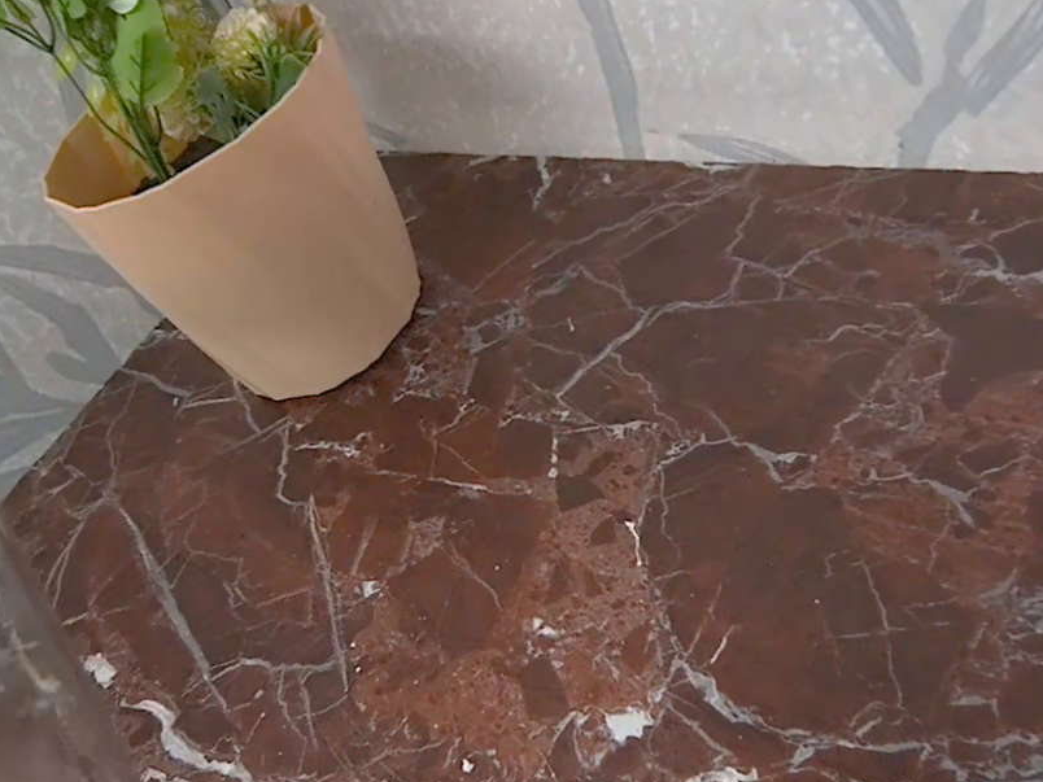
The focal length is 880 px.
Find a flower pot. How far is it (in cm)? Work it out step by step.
Location: (265, 252)
Edges: (129, 283), (388, 184)
Apparent size = √((388 − 129)² + (283 − 184)²) = 277 px
True size ≈ 16.9 cm
Distance = focal length × true size / apparent size = 880 × 16.9 / 277 = 53.7 cm
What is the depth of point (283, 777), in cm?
44.8
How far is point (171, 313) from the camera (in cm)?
56.0
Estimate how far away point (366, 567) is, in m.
0.512
